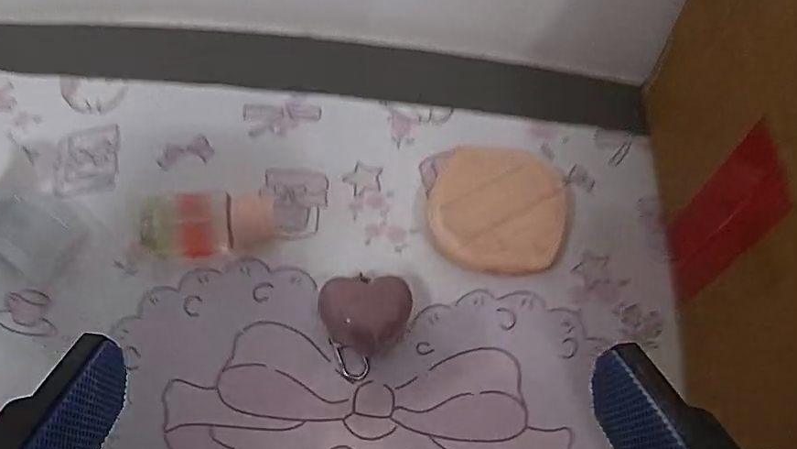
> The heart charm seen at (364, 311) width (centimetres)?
3.4 cm
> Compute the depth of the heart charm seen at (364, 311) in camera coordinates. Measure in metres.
0.207 m
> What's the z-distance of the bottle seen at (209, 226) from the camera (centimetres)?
22.7 cm
